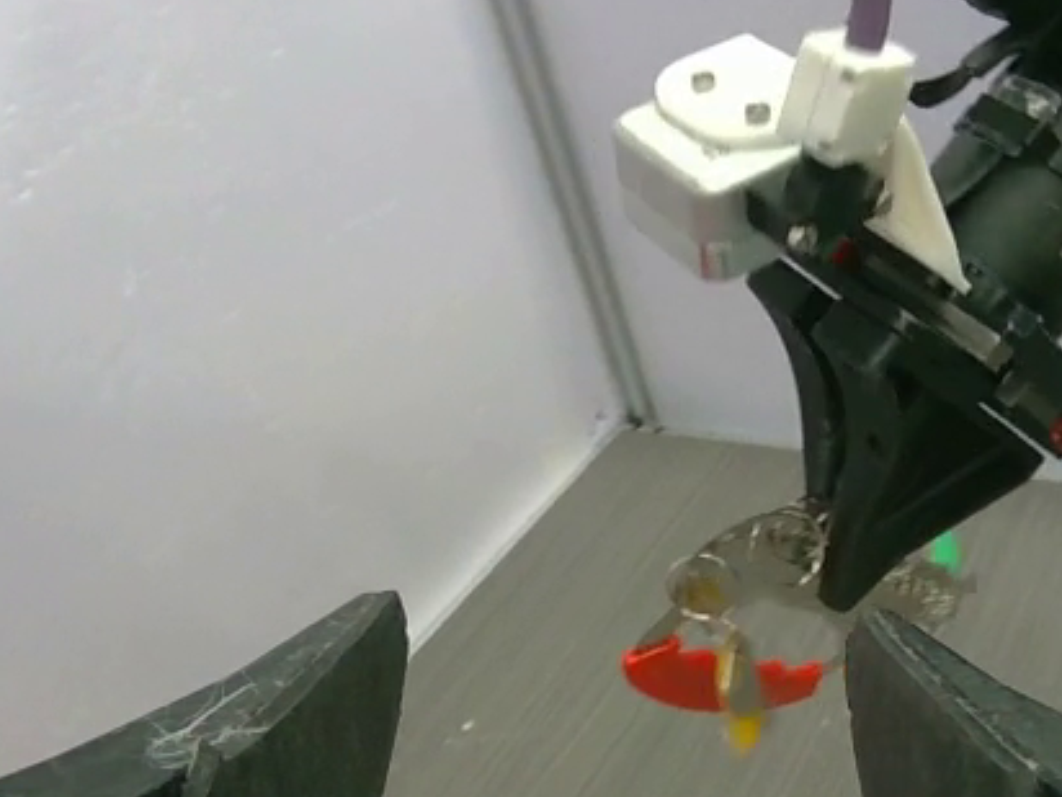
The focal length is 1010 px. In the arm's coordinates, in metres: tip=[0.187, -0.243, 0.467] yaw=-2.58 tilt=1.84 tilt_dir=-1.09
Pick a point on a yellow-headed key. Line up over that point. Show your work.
Yellow-headed key: at (743, 700)
Spot straight below the gripper: below the image
Offset right in the image ≈ -0.004 m
Offset up in the image ≈ 0.122 m
Image right, in the arm's axes = (cos(yaw), sin(yaw)) = (cos(-2.58), sin(-2.58)) = (-0.846, -0.533)
Image up, in the arm's axes = (-sin(yaw), cos(yaw)) = (0.533, -0.846)
Move = offset right × image right + offset up × image up = -0.004 × (-0.846, -0.533) + 0.122 × (0.533, -0.846) = (0.068, -0.101) m
New position = tip + move = (0.187, -0.243) + (0.068, -0.101) = (0.255, -0.344) m
Distance to move = √(0.068² + (-0.101)²) = 0.122 m
Lined up to begin with (within 0.02 m)? 0.122 ≥ 0.02, so no
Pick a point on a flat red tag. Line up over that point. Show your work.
Flat red tag: at (676, 671)
Spot straight below the gripper: below the image
Offset right in the image ≈ -0.021 m
Offset up in the image ≈ 0.122 m
Image right, in the arm's axes = (cos(yaw), sin(yaw)) = (cos(-2.58), sin(-2.58)) = (-0.846, -0.533)
Image up, in the arm's axes = (-sin(yaw), cos(yaw)) = (0.533, -0.846)
Move = offset right × image right + offset up × image up = -0.021 × (-0.846, -0.533) + 0.122 × (0.533, -0.846) = (0.083, -0.092) m
New position = tip + move = (0.187, -0.243) + (0.083, -0.092) = (0.270, -0.335) m
Distance to move = √(0.083² + (-0.092)²) = 0.124 m
Lined up to begin with (within 0.02 m)? 0.124 ≥ 0.02, so no
